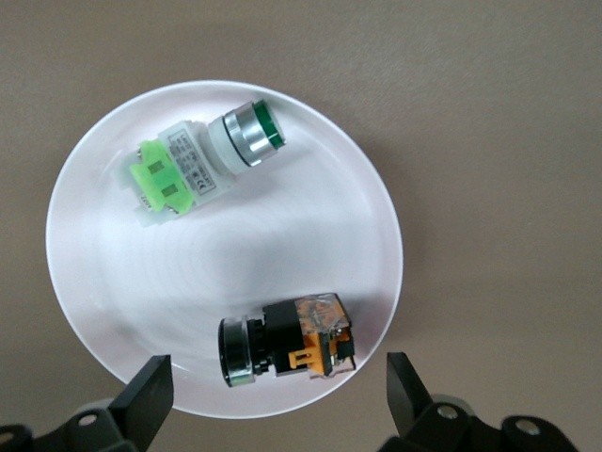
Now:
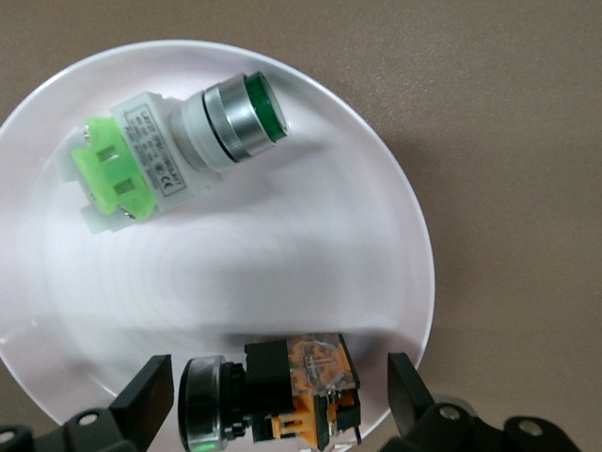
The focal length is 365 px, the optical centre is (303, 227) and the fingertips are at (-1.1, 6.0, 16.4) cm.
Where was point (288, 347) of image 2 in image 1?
[296, 305]
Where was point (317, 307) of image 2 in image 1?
[316, 273]
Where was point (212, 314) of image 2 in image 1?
[234, 284]
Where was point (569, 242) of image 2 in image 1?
[503, 209]
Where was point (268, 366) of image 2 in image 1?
[282, 318]
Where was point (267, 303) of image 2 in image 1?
[277, 273]
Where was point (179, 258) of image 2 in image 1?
[206, 243]
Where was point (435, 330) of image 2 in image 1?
[405, 285]
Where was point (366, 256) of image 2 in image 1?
[350, 232]
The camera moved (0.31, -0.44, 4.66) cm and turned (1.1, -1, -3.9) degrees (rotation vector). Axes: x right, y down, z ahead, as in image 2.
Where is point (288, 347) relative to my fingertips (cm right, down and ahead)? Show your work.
Match in image 1: (296, 305)
Lens distortion: small
Corrected for the turn = (296, 305) rotated by (-1.1, 1, 3.9) degrees = (297, 312)
Parallax in y = 312 - 347 = -35 px
Pixels from centre = 312 - 227 = 85 px
Depth = (focal length × move down - pixels from centre × move ahead) / parallax = (365 × (-0.44) - 85 × 4.66) / (-35) = (-160.6 - 396.1) / (-35) = -556.7 / (-35) = 15.9 cm
Right of the camera = (x - centre x) × depth / focal length = (288 - 303) × 15.9 / 365 = -0.7 cm
Down from the camera = (y - centre y) × depth / focal length = (347 - 227) × 15.9 / 365 = 5.2 cm
From the fingertips = (right, down, depth) - fingertips = (-0.7, 5.2, 15.9) - (-1.1, 6.0, 16.4) = (0.4, -0.8, -0.5) cm
Is that point where the fingertips would close? yes
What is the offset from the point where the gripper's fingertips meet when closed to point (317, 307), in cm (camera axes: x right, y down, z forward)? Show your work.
Match in image 1: (316, 273)
Lens distortion: small
Corrected for the turn = (316, 273) rotated by (-1.1, 1, 3.9) degrees = (319, 281)
Parallax in y = 281 - 307 = -26 px
Pixels from centre = 281 - 227 = 54 px
Depth = (focal length × move down - pixels from centre × move ahead) / parallax = (365 × (-0.44) - 54 × 4.66) / (-26) = (-160.6 - 251.64) / (-26) = -412.24 / (-26) = 15.9 cm
Right of the camera = (x - centre x) × depth / focal length = (317 - 303) × 15.9 / 365 = 0.6 cm
Down from the camera = (y - centre y) × depth / focal length = (307 - 227) × 15.9 / 365 = 3.5 cm
From the fingertips = (right, down, depth) - fingertips = (0.6, 3.5, 15.9) - (-1.1, 6.0, 16.4) = (1.7, -2.5, -0.5) cm
Is that point where the fingertips would close? no
